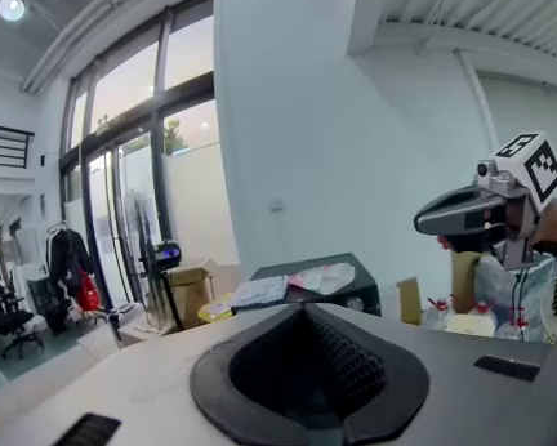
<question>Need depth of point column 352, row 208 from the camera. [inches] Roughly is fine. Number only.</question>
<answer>55</answer>
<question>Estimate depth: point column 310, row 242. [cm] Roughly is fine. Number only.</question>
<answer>148</answer>
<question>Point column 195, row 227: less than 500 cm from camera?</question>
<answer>yes</answer>
